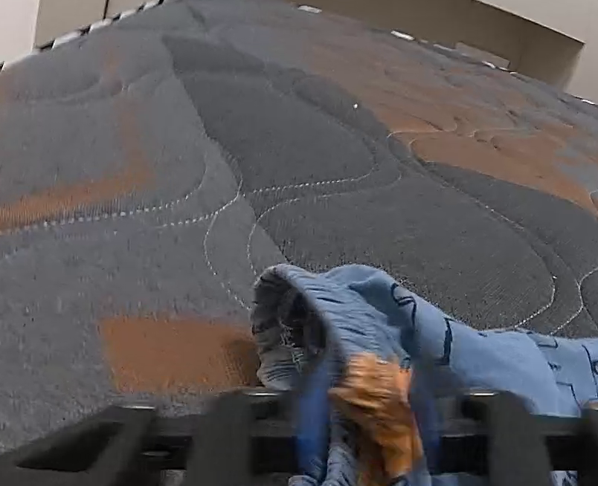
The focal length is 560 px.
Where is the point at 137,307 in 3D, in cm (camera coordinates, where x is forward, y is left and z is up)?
(23.6, 7.1, -2.8)

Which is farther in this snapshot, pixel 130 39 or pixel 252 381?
pixel 130 39

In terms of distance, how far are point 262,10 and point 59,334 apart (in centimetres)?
96.3

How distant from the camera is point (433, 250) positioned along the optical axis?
0.357m

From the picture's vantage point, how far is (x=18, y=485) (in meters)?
0.068

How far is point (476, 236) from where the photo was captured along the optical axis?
0.393 m

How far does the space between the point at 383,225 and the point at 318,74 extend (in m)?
0.373

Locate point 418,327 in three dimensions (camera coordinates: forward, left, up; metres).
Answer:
(0.177, -0.039, -0.028)

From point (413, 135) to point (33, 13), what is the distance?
166.3 cm

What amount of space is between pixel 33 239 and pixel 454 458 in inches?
9.20

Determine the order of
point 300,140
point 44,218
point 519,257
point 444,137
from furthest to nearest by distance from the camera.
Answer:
point 444,137 > point 300,140 > point 519,257 > point 44,218

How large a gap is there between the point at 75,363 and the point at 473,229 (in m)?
0.307

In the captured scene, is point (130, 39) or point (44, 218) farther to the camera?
point (130, 39)

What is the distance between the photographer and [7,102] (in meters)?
0.388

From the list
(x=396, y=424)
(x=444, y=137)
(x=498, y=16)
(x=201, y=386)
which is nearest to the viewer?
(x=396, y=424)

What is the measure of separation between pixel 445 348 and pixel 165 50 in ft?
1.757

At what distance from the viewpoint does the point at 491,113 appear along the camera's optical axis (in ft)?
2.557

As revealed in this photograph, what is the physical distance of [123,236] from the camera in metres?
0.281

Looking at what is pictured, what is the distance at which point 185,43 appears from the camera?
64.8 cm

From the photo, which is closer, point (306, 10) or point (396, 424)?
point (396, 424)

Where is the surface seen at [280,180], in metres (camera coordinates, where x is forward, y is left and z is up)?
(0.390, 0.013, 0.044)

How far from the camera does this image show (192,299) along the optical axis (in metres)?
0.254

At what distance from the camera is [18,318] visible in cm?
20.7
